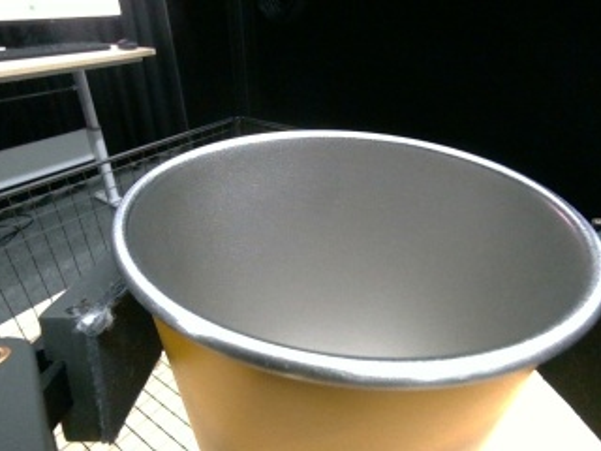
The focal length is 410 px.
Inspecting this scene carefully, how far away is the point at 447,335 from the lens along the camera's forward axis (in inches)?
3.65

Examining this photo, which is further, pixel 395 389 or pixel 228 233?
pixel 228 233

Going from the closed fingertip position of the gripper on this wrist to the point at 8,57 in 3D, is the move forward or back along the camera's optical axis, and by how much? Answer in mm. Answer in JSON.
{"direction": "forward", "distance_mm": 1332}

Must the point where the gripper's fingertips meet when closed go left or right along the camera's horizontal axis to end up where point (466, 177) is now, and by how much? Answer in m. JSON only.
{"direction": "right", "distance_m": 0.025}

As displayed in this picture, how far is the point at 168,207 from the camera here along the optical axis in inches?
3.02

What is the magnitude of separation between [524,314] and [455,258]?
0.91 inches

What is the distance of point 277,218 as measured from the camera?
0.099m

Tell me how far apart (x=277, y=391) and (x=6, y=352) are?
0.043 meters

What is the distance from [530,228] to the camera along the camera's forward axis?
7.2 cm

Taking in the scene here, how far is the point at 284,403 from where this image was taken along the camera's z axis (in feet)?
0.142

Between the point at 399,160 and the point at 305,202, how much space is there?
0.080 ft

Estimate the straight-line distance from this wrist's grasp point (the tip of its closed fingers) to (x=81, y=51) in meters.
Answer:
1.856

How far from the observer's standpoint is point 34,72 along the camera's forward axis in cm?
134.9

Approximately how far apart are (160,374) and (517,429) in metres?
0.275

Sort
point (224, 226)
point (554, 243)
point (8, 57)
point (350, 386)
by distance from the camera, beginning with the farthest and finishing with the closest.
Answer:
point (8, 57) → point (224, 226) → point (554, 243) → point (350, 386)

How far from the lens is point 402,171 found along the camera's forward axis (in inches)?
3.71

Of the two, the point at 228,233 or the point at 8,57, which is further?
the point at 8,57

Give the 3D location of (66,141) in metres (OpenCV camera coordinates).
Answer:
(-1.076, -0.385, 1.865)

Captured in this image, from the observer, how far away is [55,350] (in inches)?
2.44

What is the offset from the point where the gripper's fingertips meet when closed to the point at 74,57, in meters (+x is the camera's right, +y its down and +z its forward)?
(-0.852, -0.633, 1.393)

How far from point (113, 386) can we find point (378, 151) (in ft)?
0.234

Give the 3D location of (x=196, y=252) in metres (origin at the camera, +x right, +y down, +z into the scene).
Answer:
(-0.022, 0.006, 0.085)

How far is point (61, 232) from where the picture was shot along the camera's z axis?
1826 millimetres

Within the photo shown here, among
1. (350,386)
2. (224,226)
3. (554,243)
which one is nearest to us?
(350,386)

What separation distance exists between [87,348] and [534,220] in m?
0.076

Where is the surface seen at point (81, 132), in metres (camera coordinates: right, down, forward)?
(-1.026, -0.436, 1.902)

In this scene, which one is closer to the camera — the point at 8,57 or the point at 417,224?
the point at 417,224
